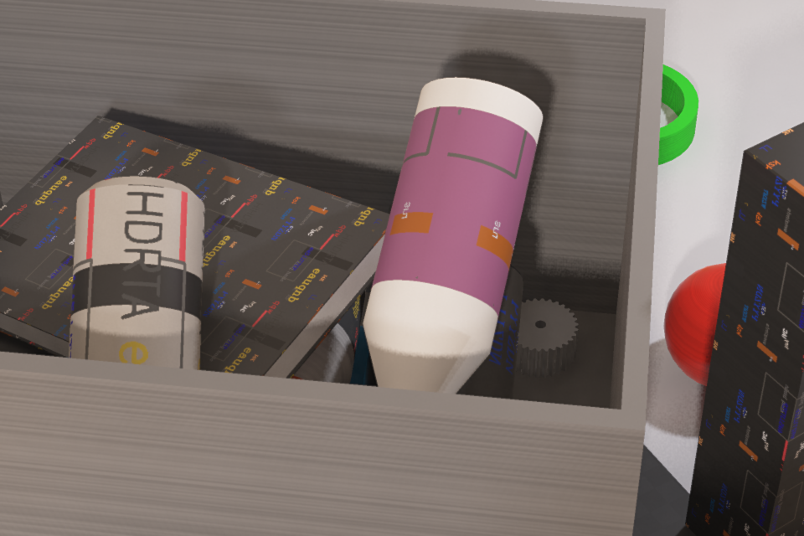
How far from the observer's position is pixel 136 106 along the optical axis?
989 mm

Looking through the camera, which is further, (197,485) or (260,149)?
(260,149)

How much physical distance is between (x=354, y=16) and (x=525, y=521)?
31.8 centimetres

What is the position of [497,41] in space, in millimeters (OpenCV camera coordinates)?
(52, -122, 923)

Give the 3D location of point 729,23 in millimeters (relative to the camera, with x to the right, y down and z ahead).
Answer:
(244, -183, 1281)

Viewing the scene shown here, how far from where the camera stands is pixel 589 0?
1.305 metres

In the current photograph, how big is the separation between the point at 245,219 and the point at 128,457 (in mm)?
170

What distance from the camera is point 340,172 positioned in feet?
3.285

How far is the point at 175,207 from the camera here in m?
0.796

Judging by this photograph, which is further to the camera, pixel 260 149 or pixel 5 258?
pixel 260 149

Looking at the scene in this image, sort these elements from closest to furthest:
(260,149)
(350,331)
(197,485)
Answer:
(197,485)
(350,331)
(260,149)

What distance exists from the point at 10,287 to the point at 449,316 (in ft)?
0.788

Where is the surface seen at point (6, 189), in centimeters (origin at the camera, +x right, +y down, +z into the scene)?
(-24.2, -4.8, 104.8)

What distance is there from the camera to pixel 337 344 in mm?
860

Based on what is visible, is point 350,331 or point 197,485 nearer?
point 197,485

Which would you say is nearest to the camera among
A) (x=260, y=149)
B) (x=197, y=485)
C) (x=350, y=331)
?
(x=197, y=485)

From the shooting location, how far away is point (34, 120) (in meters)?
1.007

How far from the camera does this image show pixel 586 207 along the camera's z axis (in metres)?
0.993

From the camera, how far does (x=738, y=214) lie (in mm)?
776

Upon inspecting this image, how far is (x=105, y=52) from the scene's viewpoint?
3.168 ft

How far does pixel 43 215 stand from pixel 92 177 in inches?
1.35

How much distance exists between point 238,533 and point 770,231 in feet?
0.897

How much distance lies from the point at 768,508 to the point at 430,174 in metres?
0.242
